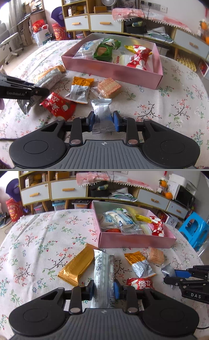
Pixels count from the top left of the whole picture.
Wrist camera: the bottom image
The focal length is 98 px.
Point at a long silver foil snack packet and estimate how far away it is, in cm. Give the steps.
Position in the image: (103, 273)
Opposite edges: (93, 278), (113, 279)
Apparent size = sqrt((113 - 93)^2 + (279 - 278)^2) = 20 px
Actual size: about 3.0 cm
Depth = focal length * actual size / apparent size = 98 * 3.0 / 20 = 14.7 cm
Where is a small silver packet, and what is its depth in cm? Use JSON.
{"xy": [168, 270], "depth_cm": 17.8}
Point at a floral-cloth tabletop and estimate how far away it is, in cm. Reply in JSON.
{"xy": [39, 244], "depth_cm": 20.2}
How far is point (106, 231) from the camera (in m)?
0.232
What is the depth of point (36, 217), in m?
0.279
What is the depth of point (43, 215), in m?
0.290
